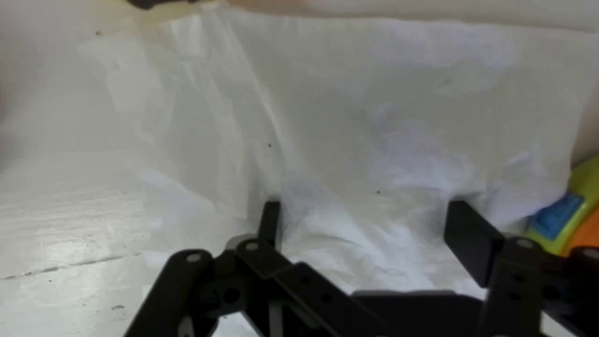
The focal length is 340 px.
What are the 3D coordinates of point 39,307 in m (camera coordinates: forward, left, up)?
(0.179, 0.136, -0.071)

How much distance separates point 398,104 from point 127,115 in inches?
4.43

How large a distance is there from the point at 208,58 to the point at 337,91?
0.170 ft

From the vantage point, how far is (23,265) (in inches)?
6.64

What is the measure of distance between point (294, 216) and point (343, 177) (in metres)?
0.029

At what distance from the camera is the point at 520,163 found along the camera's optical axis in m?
0.150

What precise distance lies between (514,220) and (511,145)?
0.124ft

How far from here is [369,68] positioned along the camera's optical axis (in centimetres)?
13.6

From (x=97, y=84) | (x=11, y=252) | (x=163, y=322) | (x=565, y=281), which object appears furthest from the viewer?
(x=11, y=252)

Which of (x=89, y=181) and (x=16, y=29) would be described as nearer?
(x=16, y=29)

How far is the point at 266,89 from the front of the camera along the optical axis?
0.447ft

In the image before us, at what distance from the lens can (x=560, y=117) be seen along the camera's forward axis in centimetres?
14.5

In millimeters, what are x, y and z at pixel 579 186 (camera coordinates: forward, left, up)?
(148, -120, -7)

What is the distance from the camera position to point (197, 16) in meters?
0.126

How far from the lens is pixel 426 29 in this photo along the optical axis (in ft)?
0.429

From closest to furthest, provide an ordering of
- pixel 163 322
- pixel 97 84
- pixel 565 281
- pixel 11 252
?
pixel 163 322, pixel 565 281, pixel 97 84, pixel 11 252

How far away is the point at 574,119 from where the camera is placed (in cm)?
14.6

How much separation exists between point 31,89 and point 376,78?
13.9 centimetres

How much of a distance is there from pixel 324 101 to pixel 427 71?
0.139ft

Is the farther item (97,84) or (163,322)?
(97,84)

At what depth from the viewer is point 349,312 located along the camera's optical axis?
0.258 ft

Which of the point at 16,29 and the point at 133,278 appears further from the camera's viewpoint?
the point at 133,278

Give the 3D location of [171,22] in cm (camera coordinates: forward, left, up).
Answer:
(12.7, 4.8, 5.5)
